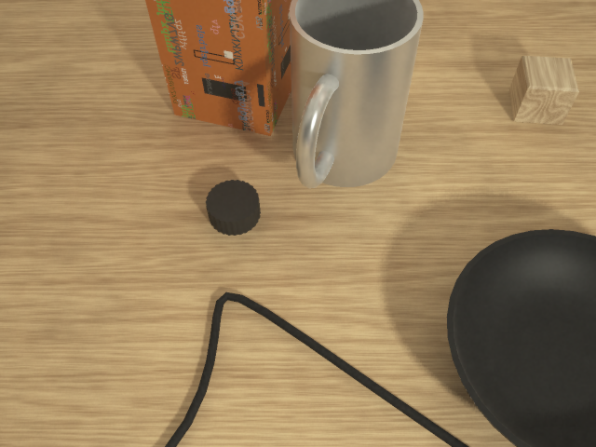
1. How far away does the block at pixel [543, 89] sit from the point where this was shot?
14.4 in
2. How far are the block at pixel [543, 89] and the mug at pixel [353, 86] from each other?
5.8 in
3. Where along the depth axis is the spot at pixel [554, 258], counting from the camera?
12.2 in
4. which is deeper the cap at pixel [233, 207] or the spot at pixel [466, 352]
the cap at pixel [233, 207]
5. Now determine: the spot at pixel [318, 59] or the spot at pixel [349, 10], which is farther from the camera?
the spot at pixel [349, 10]
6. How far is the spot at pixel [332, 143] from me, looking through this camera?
13.0 in
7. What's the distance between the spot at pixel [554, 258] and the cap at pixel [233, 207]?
7.0 in
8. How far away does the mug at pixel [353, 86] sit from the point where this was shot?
11.5 in
